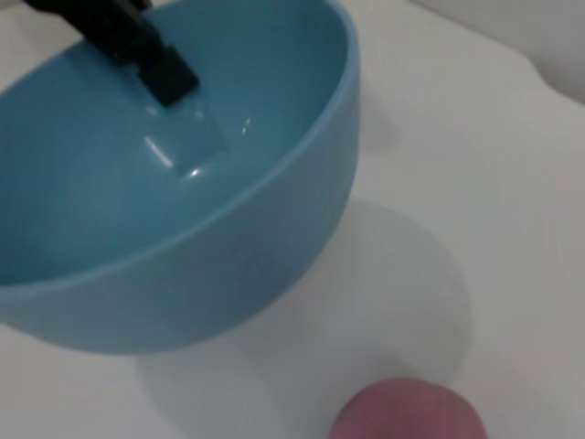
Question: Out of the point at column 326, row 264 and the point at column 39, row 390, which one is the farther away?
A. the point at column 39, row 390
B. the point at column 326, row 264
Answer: B

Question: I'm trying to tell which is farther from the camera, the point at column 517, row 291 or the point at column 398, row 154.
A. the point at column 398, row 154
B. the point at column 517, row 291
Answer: A

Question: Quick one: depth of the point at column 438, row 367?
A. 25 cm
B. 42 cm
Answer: A

